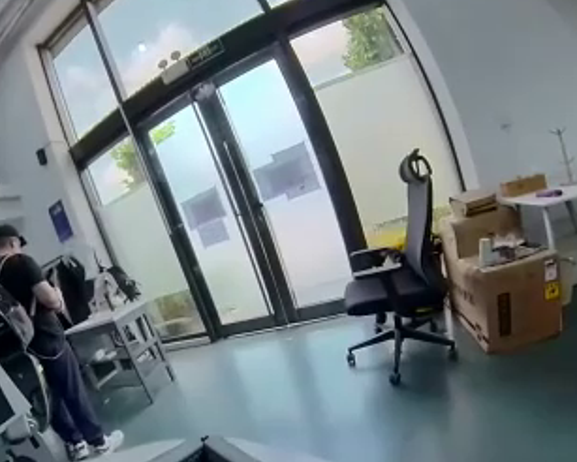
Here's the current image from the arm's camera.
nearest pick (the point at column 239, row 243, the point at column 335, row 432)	The point at column 335, row 432.
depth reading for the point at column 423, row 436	3.4 ft.
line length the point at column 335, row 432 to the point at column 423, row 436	1.3 ft.
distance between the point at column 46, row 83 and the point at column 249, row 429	14.6 ft.
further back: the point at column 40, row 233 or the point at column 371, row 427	The point at column 40, row 233.
